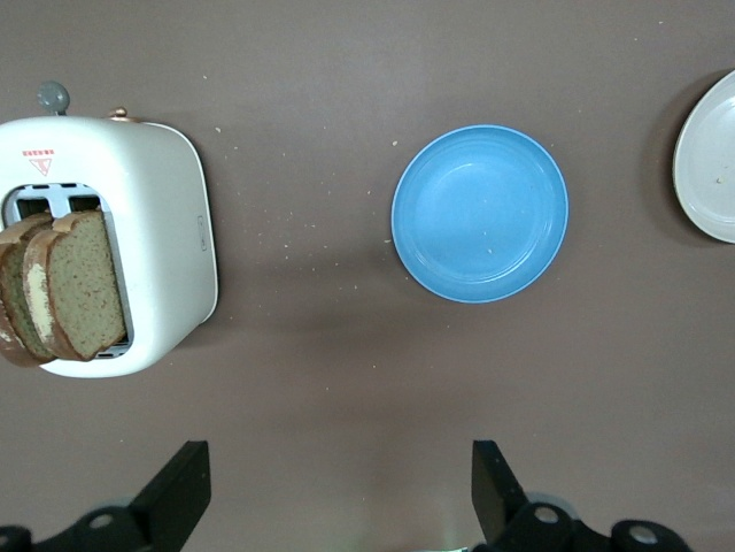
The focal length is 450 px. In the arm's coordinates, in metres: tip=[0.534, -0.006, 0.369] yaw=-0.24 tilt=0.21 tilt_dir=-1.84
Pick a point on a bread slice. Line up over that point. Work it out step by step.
Bread slice: pixel (70, 282)
Going straight down, the gripper lands at: (363, 240)
Offset right in the picture ≈ -0.209 m
Offset up in the picture ≈ 0.017 m (measured parallel to the ground, though from here the point appears below the landing spot)
Picture right, in the arm's axes = (cos(yaw), sin(yaw)) = (cos(-0.24), sin(-0.24)) = (0.971, -0.238)
Picture up, in the arm's axes = (-sin(yaw), cos(yaw)) = (0.238, 0.971)
Move = offset right · picture right + offset up · picture up = -0.209 · (0.971, -0.238) + 0.017 · (0.238, 0.971) = (-0.199, 0.066) m
Goal = tip + move = (0.534, -0.006) + (-0.199, 0.066) = (0.335, 0.060) m
Length of the move = √((-0.199)² + 0.066²) = 0.210 m
Already lined up (within 0.02 m)? 0.210 ≥ 0.02, so no
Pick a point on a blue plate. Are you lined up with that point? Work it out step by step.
Blue plate: pixel (480, 204)
Going straight down, the gripper lands at: (363, 240)
Offset right in the picture ≈ 0.135 m
Offset up in the picture ≈ 0.041 m
Picture right, in the arm's axes = (cos(yaw), sin(yaw)) = (cos(-0.24), sin(-0.24)) = (0.971, -0.238)
Picture up, in the arm's axes = (-sin(yaw), cos(yaw)) = (0.238, 0.971)
Move = offset right · picture right + offset up · picture up = 0.135 · (0.971, -0.238) + 0.041 · (0.238, 0.971) = (0.141, 0.008) m
Goal = tip + move = (0.534, -0.006) + (0.141, 0.008) = (0.675, 0.002) m
Length of the move = √(0.141² + 0.008²) = 0.141 m
Lined up (within 0.02 m)? 0.141 ≥ 0.02, so no
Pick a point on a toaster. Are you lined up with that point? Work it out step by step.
Toaster: pixel (131, 169)
Going straight down, the gripper lands at: (363, 240)
Offset right in the picture ≈ -0.182 m
Offset up in the picture ≈ 0.092 m
Picture right, in the arm's axes = (cos(yaw), sin(yaw)) = (cos(-0.24), sin(-0.24)) = (0.971, -0.238)
Picture up, in the arm's axes = (-sin(yaw), cos(yaw)) = (0.238, 0.971)
Move = offset right · picture right + offset up · picture up = -0.182 · (0.971, -0.238) + 0.092 · (0.238, 0.971) = (-0.155, 0.133) m
Goal = tip + move = (0.534, -0.006) + (-0.155, 0.133) = (0.379, 0.127) m
Length of the move = √((-0.155)² + 0.133²) = 0.204 m
Lined up (within 0.02 m)? 0.204 ≥ 0.02, so no
